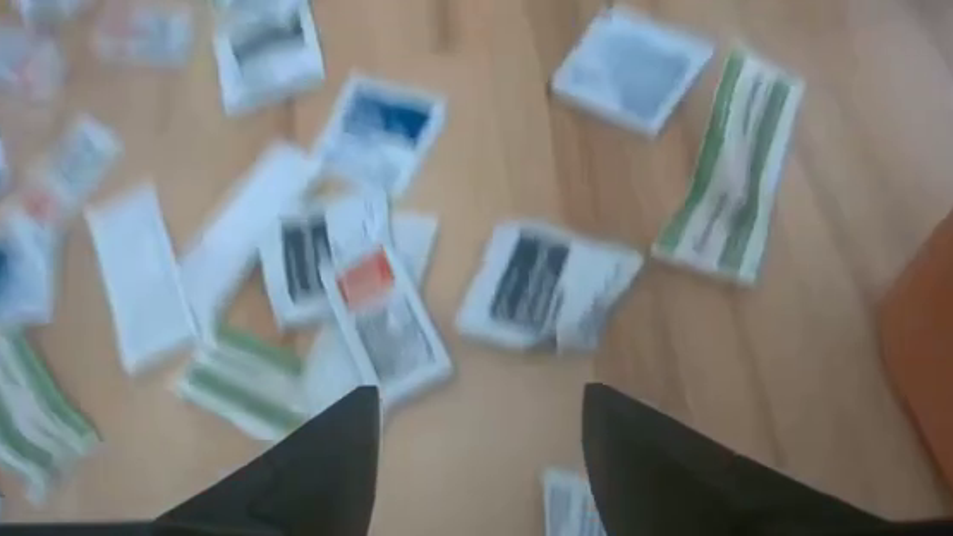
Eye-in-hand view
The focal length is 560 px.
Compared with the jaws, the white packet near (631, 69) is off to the right.
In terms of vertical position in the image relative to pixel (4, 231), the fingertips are further down.
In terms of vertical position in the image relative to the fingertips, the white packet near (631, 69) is further up.
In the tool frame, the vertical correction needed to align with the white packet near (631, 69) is 0.069m up.
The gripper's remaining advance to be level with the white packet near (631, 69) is 0.150m.
